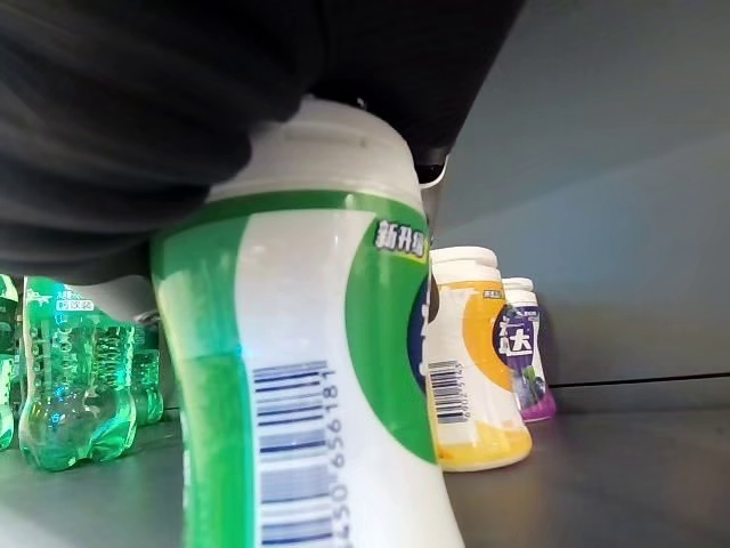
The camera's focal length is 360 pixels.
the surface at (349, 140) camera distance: 6.4 cm.
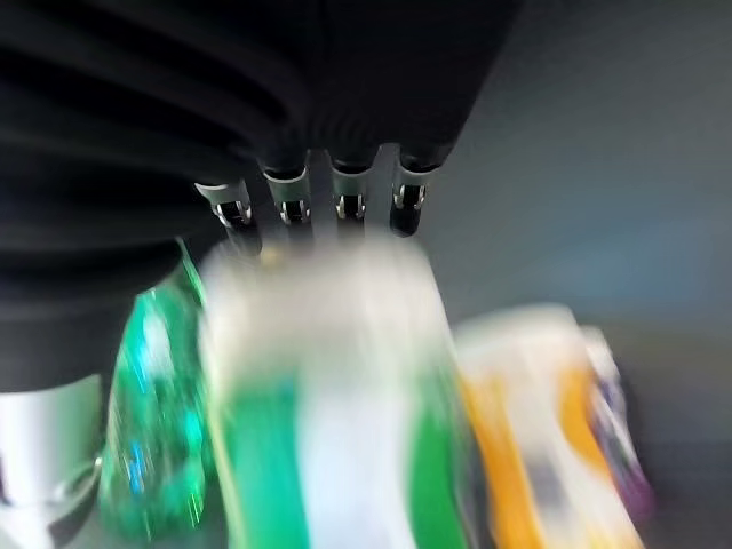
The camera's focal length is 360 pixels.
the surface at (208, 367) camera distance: 8.3 cm.
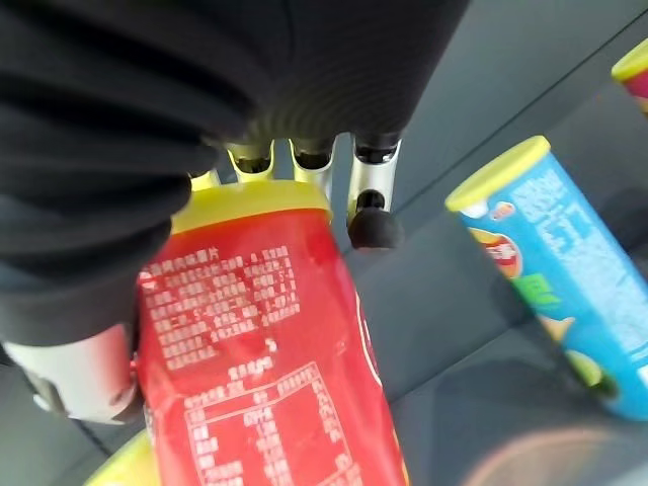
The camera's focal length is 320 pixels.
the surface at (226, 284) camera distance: 8.7 cm.
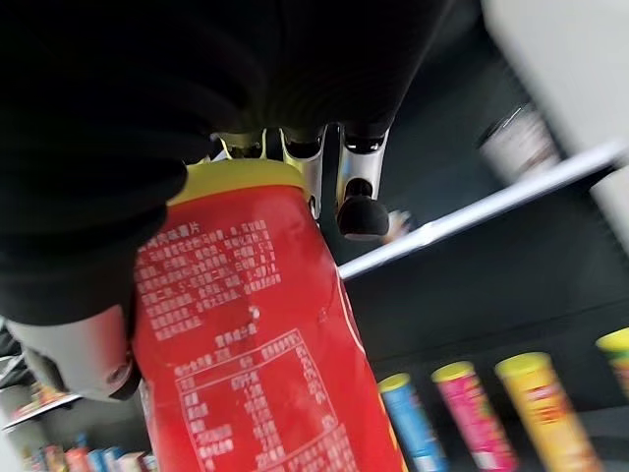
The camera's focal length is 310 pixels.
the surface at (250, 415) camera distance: 7.7 cm.
